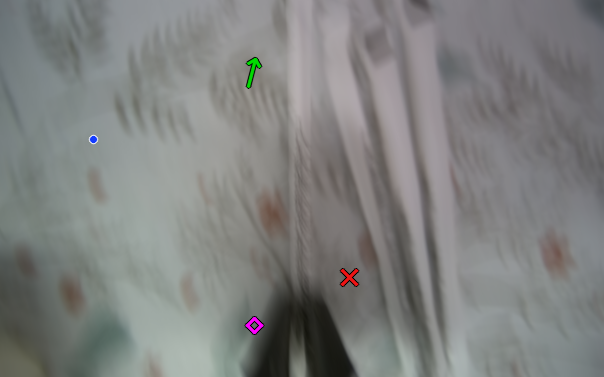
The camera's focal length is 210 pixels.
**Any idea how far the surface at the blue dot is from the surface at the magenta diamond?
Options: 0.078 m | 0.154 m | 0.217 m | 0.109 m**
0.109 m

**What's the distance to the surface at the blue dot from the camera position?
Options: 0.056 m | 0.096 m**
0.096 m

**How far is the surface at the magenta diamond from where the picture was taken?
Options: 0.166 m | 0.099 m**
0.099 m

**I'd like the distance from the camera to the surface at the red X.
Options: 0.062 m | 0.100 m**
0.100 m

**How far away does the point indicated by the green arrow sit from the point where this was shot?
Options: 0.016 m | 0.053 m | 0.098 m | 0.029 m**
0.098 m

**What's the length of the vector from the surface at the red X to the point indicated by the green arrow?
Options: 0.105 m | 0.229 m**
0.105 m

